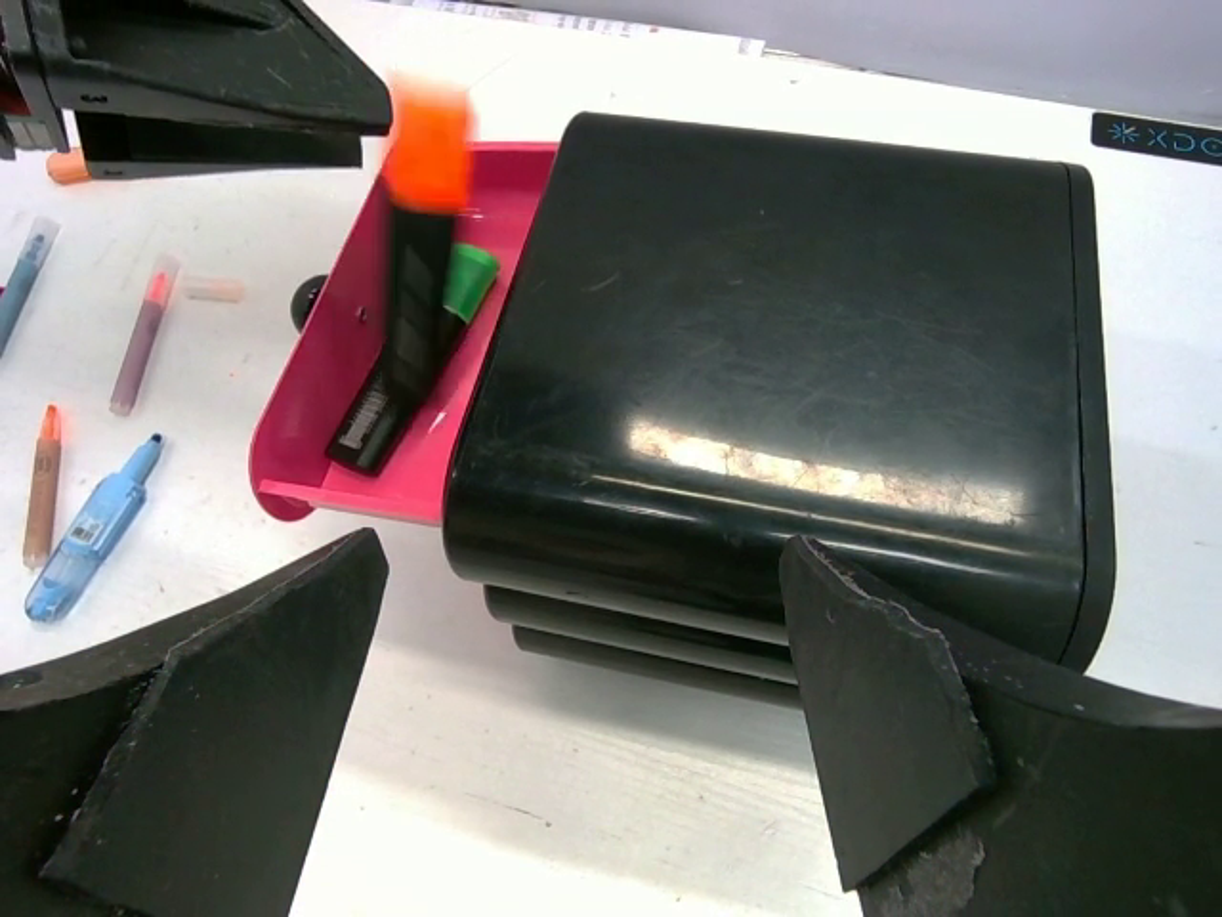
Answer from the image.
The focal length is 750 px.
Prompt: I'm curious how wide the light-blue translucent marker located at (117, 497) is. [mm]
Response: ~27 millimeters

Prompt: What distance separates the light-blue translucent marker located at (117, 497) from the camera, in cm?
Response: ~42.4 centimeters

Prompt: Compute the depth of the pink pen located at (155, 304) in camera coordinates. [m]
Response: ~0.494 meters

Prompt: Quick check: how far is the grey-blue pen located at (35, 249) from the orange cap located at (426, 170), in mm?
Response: ~446 millimeters

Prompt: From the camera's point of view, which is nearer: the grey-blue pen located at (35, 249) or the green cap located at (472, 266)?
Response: The green cap

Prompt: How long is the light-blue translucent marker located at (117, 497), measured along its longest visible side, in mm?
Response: ~119 millimeters

